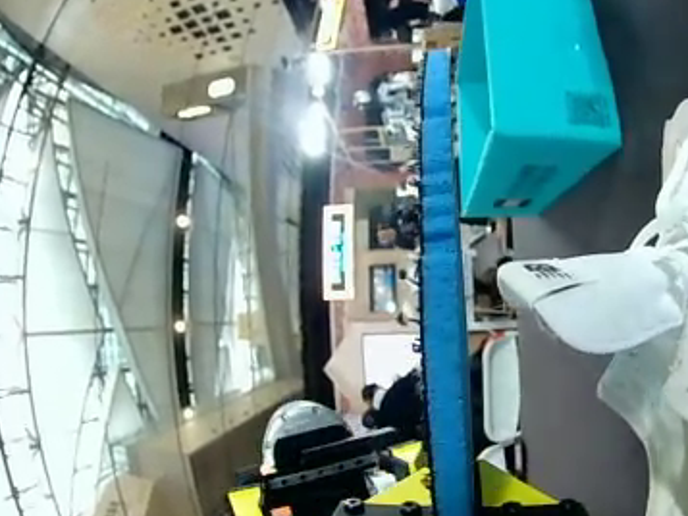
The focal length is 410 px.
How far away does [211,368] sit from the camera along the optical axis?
20.188ft

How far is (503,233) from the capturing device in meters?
2.106

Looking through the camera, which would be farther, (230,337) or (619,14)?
(230,337)

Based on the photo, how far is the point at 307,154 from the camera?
21.414 ft

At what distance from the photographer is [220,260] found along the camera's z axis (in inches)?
254.66

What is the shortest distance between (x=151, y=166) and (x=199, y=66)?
176.1 centimetres

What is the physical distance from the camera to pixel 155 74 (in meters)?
5.740

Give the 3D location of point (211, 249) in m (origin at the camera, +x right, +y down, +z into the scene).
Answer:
(-2.183, -0.189, 6.381)

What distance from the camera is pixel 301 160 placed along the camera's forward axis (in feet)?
21.503

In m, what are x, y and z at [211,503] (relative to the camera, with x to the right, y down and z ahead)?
(-2.253, 3.451, 5.075)

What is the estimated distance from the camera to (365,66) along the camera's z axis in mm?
5563

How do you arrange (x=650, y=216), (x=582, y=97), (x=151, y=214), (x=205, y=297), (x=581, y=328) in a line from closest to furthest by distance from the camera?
(x=581, y=328)
(x=650, y=216)
(x=582, y=97)
(x=151, y=214)
(x=205, y=297)

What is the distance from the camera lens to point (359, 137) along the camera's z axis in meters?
6.133

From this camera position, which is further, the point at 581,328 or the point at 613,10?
the point at 613,10

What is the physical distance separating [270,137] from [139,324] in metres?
3.450

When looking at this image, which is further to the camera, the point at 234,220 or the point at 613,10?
the point at 234,220

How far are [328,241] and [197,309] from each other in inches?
92.53

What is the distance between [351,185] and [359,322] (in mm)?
2117

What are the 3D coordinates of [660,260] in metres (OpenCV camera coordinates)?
(0.135, -0.003, 0.138)

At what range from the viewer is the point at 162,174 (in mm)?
5987

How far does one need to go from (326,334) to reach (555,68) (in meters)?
6.609

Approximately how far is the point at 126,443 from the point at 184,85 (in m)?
5.234

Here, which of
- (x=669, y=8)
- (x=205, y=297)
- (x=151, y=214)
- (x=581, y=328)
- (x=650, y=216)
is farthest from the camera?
(x=205, y=297)
